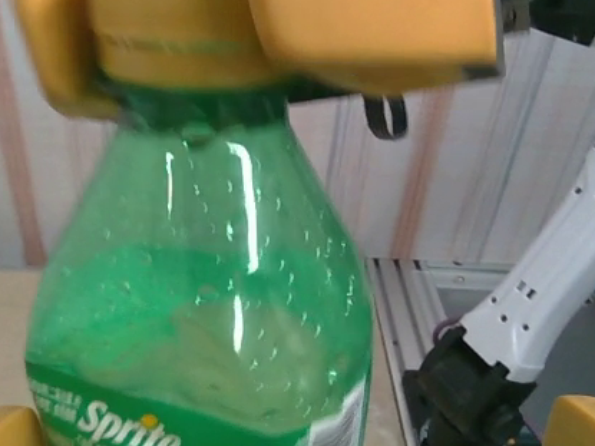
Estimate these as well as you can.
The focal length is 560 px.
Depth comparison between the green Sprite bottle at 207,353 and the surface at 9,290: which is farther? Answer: the surface at 9,290
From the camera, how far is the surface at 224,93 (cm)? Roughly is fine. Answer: Roughly 8 cm.
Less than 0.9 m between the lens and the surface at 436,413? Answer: yes
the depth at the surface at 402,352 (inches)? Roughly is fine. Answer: Roughly 26 in from the viewpoint.
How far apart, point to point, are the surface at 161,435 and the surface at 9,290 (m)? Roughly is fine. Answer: I'd say 0.70 m.
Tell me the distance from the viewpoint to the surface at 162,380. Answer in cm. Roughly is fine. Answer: Its depth is about 8 cm.
